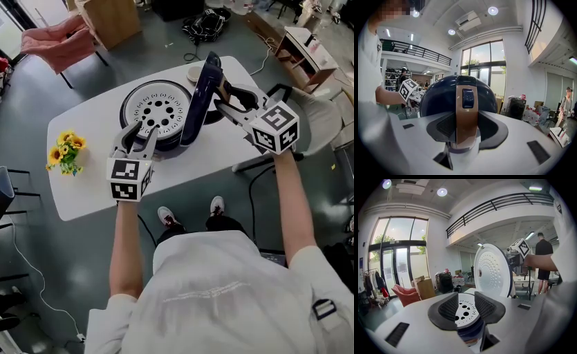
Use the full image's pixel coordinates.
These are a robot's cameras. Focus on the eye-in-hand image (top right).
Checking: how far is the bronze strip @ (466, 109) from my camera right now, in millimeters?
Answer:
78
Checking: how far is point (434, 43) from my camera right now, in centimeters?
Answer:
339.3
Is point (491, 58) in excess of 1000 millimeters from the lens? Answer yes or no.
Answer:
yes
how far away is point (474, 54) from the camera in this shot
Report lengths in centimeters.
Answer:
389.2
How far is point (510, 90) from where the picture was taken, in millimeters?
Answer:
2267
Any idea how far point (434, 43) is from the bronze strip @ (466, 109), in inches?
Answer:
233.4
